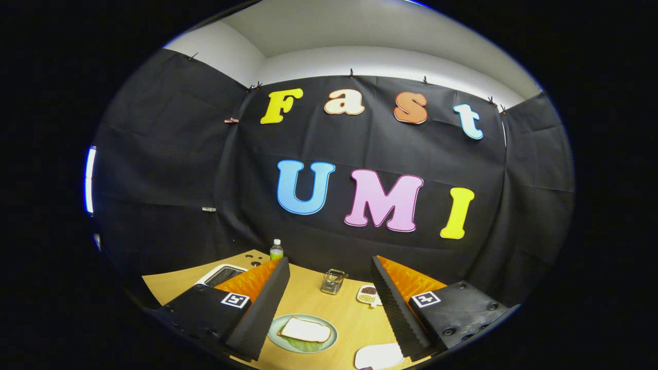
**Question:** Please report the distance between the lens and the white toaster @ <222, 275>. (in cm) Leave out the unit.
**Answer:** 35.3

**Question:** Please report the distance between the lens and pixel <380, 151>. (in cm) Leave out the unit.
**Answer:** 78.5

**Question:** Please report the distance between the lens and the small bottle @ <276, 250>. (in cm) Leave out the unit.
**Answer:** 67.5

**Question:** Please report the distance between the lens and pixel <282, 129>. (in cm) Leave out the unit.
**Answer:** 93.5

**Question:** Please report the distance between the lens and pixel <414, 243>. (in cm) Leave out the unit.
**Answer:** 71.1

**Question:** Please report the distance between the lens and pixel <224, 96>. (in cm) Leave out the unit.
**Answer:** 86.6

